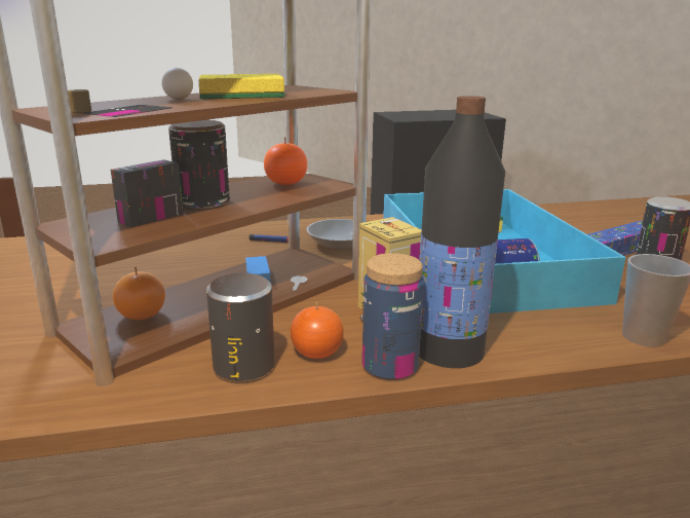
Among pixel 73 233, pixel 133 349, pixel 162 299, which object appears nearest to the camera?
pixel 73 233

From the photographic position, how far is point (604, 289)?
33.87 inches

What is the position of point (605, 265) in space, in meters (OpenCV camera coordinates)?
(0.372, 0.010, 0.846)

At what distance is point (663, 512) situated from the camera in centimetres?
165.3

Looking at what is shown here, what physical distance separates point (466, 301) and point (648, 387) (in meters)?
1.891

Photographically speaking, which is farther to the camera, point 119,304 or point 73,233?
point 119,304

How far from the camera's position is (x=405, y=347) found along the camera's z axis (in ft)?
2.161

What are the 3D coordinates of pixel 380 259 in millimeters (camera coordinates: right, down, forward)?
(40, 1, 662)

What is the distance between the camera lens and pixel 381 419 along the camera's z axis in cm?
200.7

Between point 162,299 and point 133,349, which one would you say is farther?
point 162,299

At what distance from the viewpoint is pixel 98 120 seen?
22.77 inches

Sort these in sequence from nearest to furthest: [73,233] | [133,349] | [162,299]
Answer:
1. [73,233]
2. [133,349]
3. [162,299]

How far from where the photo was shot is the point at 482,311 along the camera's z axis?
68.6 cm

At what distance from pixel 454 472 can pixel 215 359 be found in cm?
132.4

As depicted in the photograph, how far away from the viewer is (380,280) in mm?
634

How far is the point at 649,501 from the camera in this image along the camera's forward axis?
1691mm

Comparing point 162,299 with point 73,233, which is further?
point 162,299

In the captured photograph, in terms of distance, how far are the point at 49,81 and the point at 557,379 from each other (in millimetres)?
637

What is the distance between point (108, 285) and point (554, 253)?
75.4cm

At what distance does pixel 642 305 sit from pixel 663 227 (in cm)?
25.4

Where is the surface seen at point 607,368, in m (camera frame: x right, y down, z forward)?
(0.318, 0.133, 0.717)

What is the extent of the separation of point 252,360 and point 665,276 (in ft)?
1.649

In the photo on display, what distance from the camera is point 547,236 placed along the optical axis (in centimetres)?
104.7
